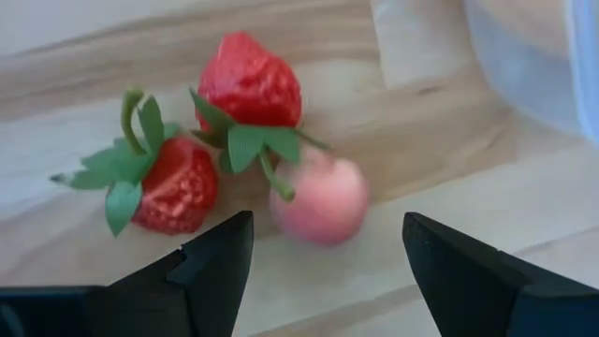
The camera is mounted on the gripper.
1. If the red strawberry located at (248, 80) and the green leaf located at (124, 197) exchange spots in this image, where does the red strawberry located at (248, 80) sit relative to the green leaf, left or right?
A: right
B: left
B: left
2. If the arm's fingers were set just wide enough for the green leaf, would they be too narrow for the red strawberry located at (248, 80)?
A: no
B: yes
B: yes
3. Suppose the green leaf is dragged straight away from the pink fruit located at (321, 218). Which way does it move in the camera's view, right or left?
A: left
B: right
A: left
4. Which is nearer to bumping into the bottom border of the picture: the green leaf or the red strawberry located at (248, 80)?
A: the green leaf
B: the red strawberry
A: the green leaf
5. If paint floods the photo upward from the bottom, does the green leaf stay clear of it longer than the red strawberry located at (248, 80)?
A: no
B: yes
A: no
